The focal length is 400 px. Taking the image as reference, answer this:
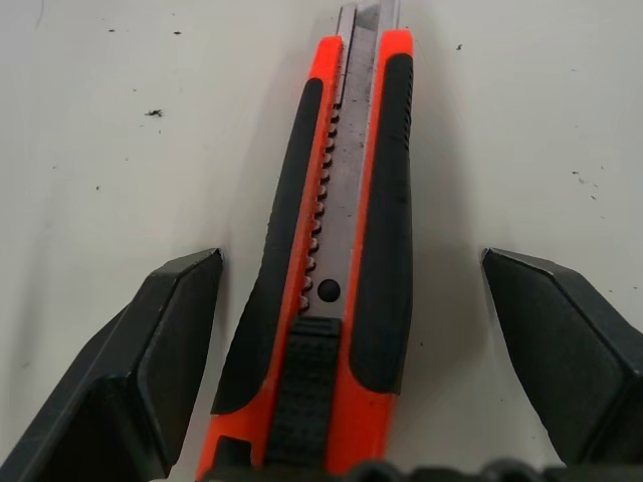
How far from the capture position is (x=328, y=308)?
8.2cm

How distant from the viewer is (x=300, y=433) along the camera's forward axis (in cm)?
6.9

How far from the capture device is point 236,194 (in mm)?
109

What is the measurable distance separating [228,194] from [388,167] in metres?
0.045

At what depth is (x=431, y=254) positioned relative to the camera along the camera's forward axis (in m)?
0.102

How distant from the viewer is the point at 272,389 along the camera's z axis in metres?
0.072

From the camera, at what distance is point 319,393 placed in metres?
0.072

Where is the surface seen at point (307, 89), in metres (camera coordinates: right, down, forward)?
(-0.003, -0.041, 0.106)

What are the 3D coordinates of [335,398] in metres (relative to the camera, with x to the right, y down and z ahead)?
(0.003, 0.028, 0.071)

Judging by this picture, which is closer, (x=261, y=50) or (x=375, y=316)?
(x=375, y=316)

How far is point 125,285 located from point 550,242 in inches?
4.35

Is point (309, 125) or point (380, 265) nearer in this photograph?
point (380, 265)

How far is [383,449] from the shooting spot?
67mm

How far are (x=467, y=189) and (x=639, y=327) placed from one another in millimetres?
52

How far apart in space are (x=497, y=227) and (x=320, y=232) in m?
0.049

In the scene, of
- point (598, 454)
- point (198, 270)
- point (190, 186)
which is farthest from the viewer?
point (190, 186)

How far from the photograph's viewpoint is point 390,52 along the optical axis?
0.105 metres

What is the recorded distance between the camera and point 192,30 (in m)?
0.131

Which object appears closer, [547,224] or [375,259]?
[375,259]

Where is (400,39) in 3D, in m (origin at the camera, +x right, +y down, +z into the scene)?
(0.022, -0.055, 0.106)

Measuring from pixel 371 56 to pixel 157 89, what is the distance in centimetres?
6.6

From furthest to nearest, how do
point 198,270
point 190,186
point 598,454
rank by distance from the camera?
1. point 190,186
2. point 198,270
3. point 598,454

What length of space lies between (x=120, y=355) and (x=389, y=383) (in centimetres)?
4.5
